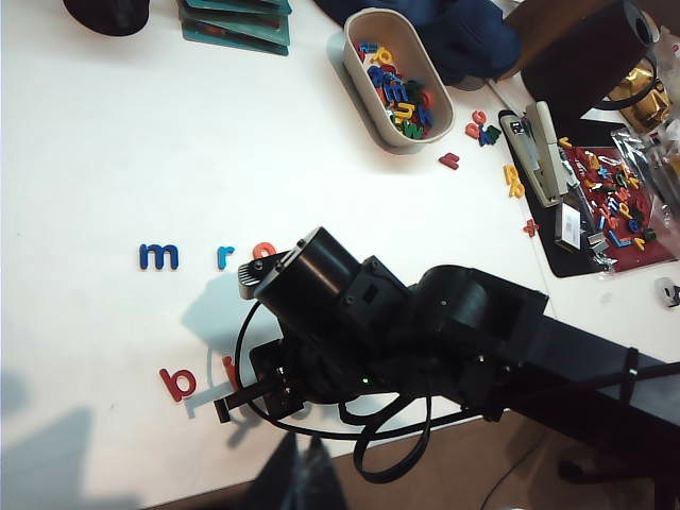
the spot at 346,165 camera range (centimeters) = 60.2
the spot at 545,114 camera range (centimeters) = 72.7
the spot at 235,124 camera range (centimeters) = 54.6
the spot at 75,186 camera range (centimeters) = 44.6
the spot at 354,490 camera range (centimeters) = 124.7
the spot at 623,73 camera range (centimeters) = 78.3
